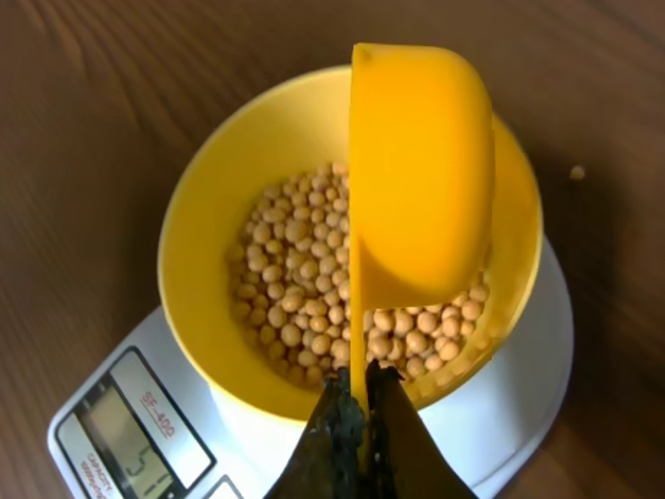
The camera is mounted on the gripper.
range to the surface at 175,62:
30.8 centimeters
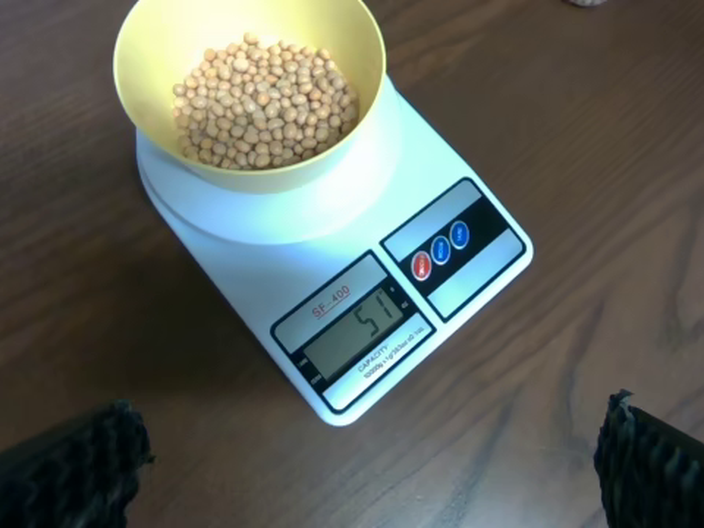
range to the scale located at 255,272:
24.5 centimeters
